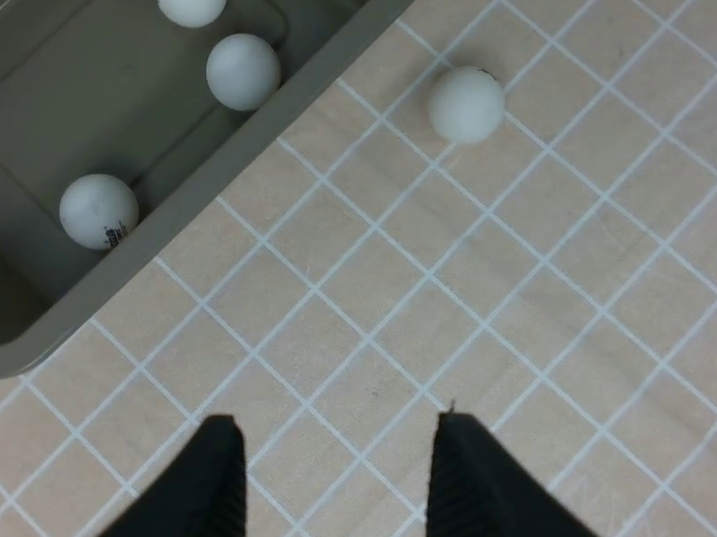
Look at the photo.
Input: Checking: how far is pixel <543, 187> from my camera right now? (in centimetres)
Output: about 45.0 cm
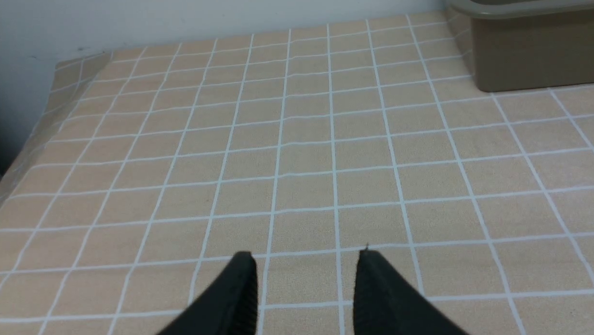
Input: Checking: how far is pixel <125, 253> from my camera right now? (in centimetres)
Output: about 31.8 cm
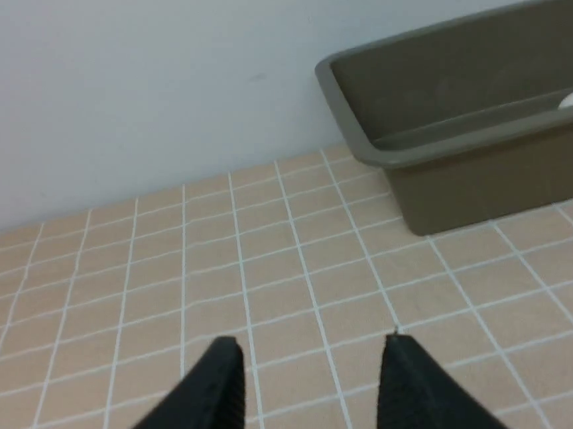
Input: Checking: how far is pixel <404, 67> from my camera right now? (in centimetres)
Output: about 54.9 cm
